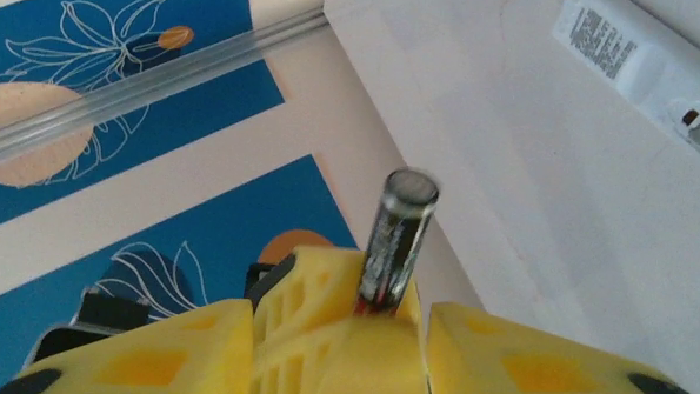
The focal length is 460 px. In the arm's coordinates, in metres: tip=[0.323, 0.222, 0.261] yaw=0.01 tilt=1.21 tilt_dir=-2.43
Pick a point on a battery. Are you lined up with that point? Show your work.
Battery: pixel (410, 198)
Spot straight below the gripper: (353, 315)
Offset right in the picture ≈ -0.011 m, after correcting for the viewing angle (in raw pixels, the point is right of the landing spot)
Offset up in the picture ≈ 0.023 m
Picture right, in the arm's axes = (cos(yaw), sin(yaw)) = (cos(0.01), sin(0.01)) = (1.000, 0.010)
Picture up, in the arm's axes = (-sin(yaw), cos(yaw)) = (-0.010, 1.000)
Move = offset right × picture right + offset up × picture up = -0.011 × (1.000, 0.010) + 0.023 × (-0.010, 1.000) = (-0.011, 0.023) m
Goal = tip + move = (0.323, 0.222) + (-0.011, 0.023) = (0.312, 0.245) m
Distance to move = √((-0.011)² + 0.023²) = 0.025 m
Lined up (within 0.02 m)? 0.025 ≥ 0.02, so no
